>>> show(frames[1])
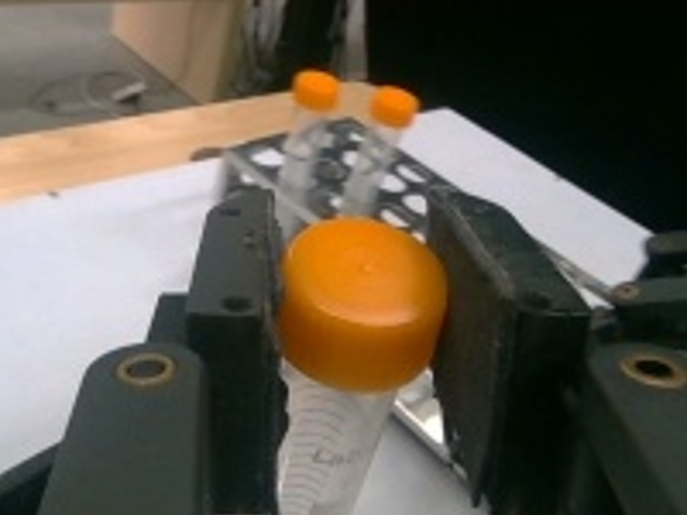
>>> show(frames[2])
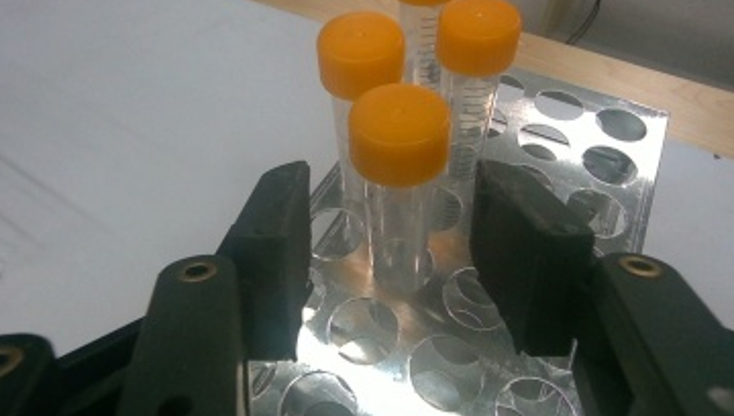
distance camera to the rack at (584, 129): 0.167 m
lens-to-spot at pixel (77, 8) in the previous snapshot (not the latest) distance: 2.454 m
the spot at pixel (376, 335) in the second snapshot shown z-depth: 0.118 m
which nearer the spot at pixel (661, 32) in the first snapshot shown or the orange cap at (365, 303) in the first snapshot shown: the orange cap at (365, 303) in the first snapshot shown
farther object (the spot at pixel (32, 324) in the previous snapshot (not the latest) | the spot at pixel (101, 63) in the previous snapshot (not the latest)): the spot at pixel (101, 63) in the previous snapshot (not the latest)
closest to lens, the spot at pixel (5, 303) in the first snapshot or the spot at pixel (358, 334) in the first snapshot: the spot at pixel (358, 334) in the first snapshot
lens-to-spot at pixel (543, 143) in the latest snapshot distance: 0.162 m
